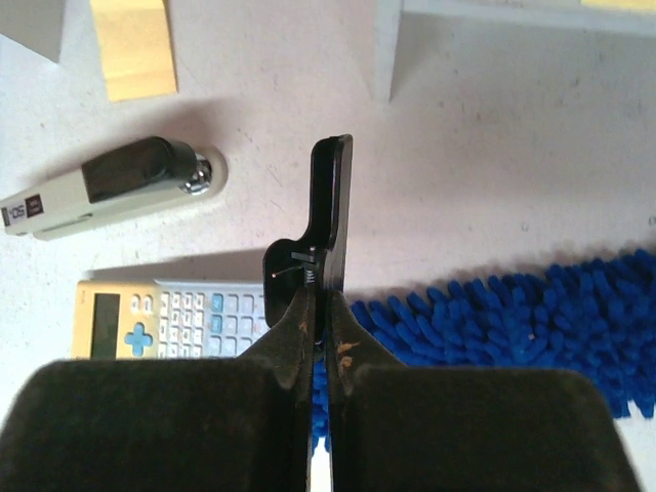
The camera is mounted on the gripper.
more distant: pixel (x=548, y=289) or the thin black strip near (x=330, y=205)	pixel (x=548, y=289)
pixel (x=489, y=50) distance to camera	263 millimetres
greater camera distance (pixel (x=631, y=403), pixel (x=21, y=69))	pixel (x=21, y=69)
the thin black strip near (x=330, y=205) to pixel (x=502, y=219) straight line	167 millimetres
